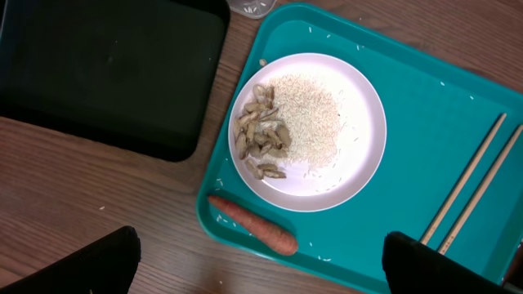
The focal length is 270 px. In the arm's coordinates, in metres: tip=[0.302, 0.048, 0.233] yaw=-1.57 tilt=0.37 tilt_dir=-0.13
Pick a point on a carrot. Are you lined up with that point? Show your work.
Carrot: pixel (276, 238)
Where the gripper would land: (251, 158)
Gap right in the picture: about 0.031 m
Gap up in the picture: about -0.094 m
Picture right, in the arm's axes = (cos(yaw), sin(yaw)) = (cos(-1.57), sin(-1.57)) = (0.001, -1.000)
Picture up, in the arm's axes = (-sin(yaw), cos(yaw)) = (1.000, 0.001)
Move = gap right * picture right + gap up * picture up = 0.031 * (0.001, -1.000) + (-0.094) * (1.000, 0.001) = (-0.094, -0.031) m
Goal = tip + move = (0.302, 0.048) + (-0.094, -0.031) = (0.208, 0.017) m
Length of the move = sqrt((-0.094)^2 + (-0.031)^2) = 0.099 m
Lined up (within 0.02 m)? 0.099 >= 0.02, so no
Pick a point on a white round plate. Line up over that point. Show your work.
White round plate: pixel (313, 190)
Where the gripper would land: (251, 158)
Gap right in the picture: about 0.079 m
Gap up in the picture: about -0.041 m
Picture right, in the arm's axes = (cos(yaw), sin(yaw)) = (cos(-1.57), sin(-1.57)) = (0.001, -1.000)
Picture up, in the arm's axes = (-sin(yaw), cos(yaw)) = (1.000, 0.001)
Move = gap right * picture right + gap up * picture up = 0.079 * (0.001, -1.000) + (-0.041) * (1.000, 0.001) = (-0.041, -0.079) m
Goal = tip + move = (0.302, 0.048) + (-0.041, -0.079) = (0.261, -0.031) m
Length of the move = sqrt((-0.041)^2 + (-0.079)^2) = 0.089 m
Already lined up (within 0.02 m)? 0.089 >= 0.02, so no
